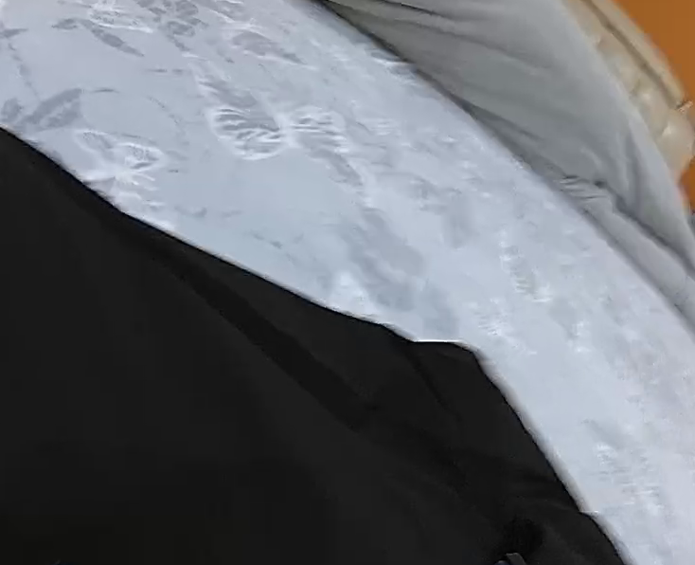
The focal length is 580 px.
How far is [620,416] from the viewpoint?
47.6 cm

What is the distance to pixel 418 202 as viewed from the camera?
18.33 inches

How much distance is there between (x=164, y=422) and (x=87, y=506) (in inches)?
1.40

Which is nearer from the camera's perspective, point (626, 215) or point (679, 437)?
point (679, 437)

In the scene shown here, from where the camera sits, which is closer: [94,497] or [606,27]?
[94,497]

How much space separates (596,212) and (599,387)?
64.1 cm

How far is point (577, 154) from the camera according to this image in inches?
37.30

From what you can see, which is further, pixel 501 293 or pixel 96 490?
pixel 501 293

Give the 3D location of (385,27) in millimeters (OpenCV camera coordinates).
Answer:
(65, -387, 827)

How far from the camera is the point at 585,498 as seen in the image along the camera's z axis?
33.4cm

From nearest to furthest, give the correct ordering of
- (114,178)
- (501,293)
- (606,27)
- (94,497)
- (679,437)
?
(94,497) < (114,178) < (501,293) < (679,437) < (606,27)

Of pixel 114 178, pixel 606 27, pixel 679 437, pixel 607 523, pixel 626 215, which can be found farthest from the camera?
pixel 606 27

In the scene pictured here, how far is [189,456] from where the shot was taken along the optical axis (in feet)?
0.522

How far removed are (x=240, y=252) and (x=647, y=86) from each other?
1.911 metres

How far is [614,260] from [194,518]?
3.221ft

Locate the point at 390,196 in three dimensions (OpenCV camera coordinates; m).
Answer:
(0.032, -0.064, 0.433)

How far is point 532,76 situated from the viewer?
2.792 ft

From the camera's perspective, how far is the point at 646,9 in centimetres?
172.3

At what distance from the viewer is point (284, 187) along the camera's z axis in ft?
1.108

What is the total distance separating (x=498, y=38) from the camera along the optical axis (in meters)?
0.812

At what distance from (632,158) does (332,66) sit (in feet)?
2.249

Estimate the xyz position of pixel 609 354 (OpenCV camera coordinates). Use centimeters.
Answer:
(27.5, 6.3, 56.8)

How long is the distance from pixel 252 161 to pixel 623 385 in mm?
424
